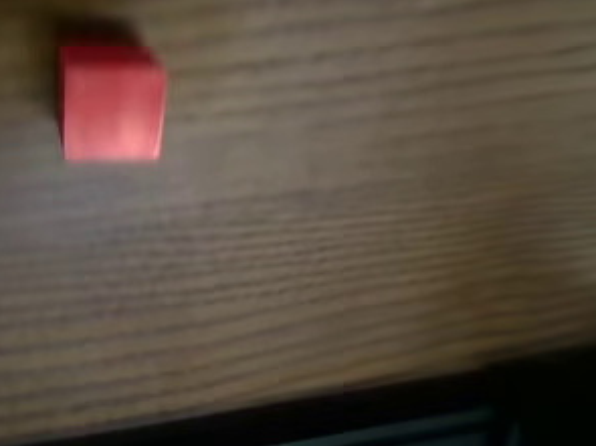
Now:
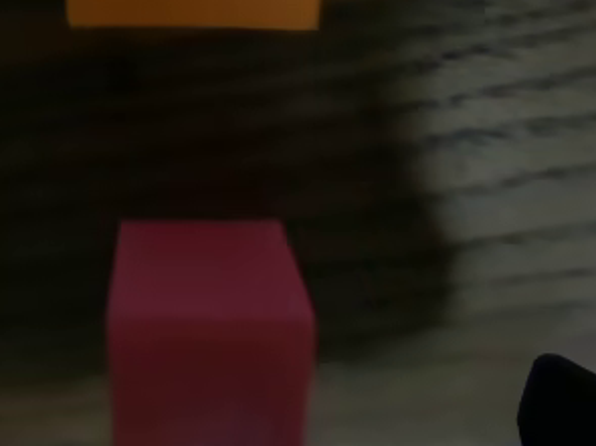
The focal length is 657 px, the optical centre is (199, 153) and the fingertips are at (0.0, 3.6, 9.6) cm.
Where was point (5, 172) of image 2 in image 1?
out of view
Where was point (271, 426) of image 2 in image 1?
[145, 126]
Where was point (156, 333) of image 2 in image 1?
[89, 73]
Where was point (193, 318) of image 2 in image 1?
[107, 66]
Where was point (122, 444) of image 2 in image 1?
[68, 143]
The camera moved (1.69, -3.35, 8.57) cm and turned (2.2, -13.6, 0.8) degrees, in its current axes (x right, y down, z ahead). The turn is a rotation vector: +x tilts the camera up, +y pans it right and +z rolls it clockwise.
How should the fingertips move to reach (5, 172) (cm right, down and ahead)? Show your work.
In image 1: out of view, so can't triangulate
Depth ≈ 9.9 cm
Right of the camera = (x − centre x) × depth ÷ focal length = (5 − 199) × 9.9 ÷ 657 = -2.9 cm
Down from the camera = (y − centre y) × depth ÷ focal length = (172 − 153) × 9.9 ÷ 657 = 0.3 cm
Offset = (right, down, depth) − fingertips = (-2.9, 0.3, 9.9) − (0.0, 3.6, 9.6) = (-2.9, -3.3, 0.3) cm
Between the fingers? no
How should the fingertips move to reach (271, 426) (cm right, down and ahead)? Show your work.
In image 1: (145, 126)
Lens distortion: small
Corrected for the turn = (145, 126) rotated by (-2.2, 13.6, -0.8) degrees = (302, 151)
Parallax in y = 151 − 426 = -275 px
Pixels from centre = 151 − 153 = -2 px
Depth = (focal length × move down − pixels from centre × move ahead) ÷ parallax = (657 × (-3.35) − (-2) × 8.57) ÷ (-275) = (-2200.95 − (-17.14)) ÷ (-275) = -2183.81 ÷ (-275) = 7.9 cm
Right of the camera = (x − centre x) × depth ÷ focal length = (271 − 199) × 7.9 ÷ 657 = 0.9 cm
Down from the camera = (y − centre y) × depth ÷ focal length = (426 − 153) × 7.9 ÷ 657 = 3.3 cm
Offset = (right, down, depth) − fingertips = (0.9, 3.3, 7.9) − (0.0, 3.6, 9.6) = (0.9, -0.3, -1.7) cm
Between the fingers? yes
